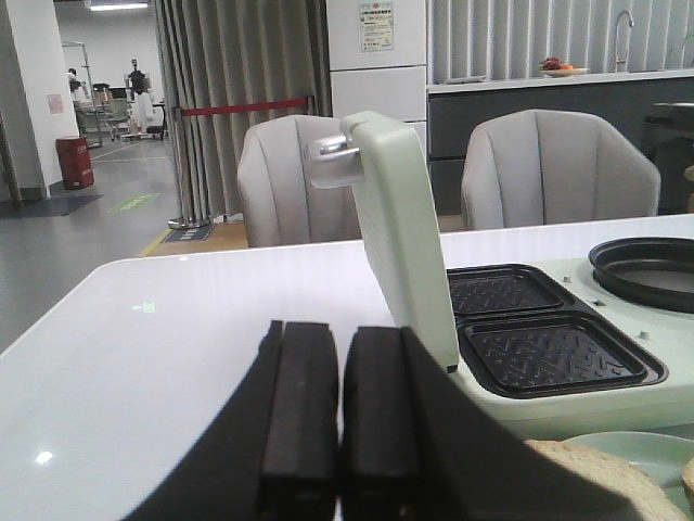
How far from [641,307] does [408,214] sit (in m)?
0.29

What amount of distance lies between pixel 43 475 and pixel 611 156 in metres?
1.35

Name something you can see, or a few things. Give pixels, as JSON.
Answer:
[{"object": "bread", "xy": [607, 486]}]

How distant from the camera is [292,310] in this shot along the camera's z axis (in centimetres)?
66.2

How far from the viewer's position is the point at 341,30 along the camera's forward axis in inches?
124.58

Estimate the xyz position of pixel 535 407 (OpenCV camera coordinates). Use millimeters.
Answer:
(126, 115, 361)

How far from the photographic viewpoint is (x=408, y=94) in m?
3.25

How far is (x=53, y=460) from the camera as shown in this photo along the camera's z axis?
1.380 feet

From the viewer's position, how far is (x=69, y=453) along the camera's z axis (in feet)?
1.40

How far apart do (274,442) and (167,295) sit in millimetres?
702

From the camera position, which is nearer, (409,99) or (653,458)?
(653,458)

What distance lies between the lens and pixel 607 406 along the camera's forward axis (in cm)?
36.6

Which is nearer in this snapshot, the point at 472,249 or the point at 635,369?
the point at 635,369

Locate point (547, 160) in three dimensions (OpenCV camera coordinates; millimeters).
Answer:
(528, -202, 1418)

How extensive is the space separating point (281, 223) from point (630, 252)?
127.1 centimetres

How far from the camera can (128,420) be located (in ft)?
1.53

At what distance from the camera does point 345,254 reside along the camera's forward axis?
85.9 cm

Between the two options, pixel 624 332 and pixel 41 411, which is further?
pixel 41 411
